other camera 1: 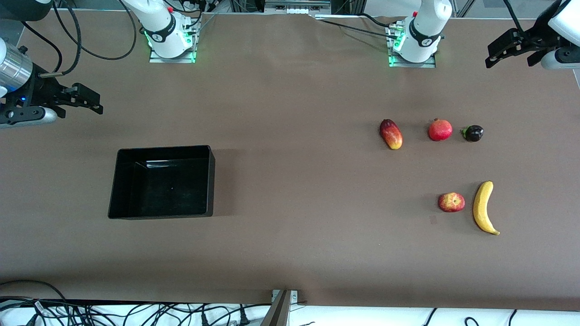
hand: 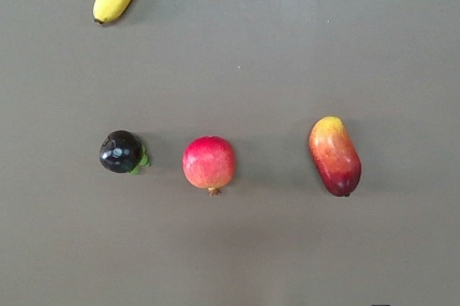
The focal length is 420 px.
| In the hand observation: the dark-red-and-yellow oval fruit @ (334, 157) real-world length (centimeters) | 11.9 |
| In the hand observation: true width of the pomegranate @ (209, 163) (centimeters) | 7.8 |
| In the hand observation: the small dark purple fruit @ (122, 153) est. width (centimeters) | 6.1 |
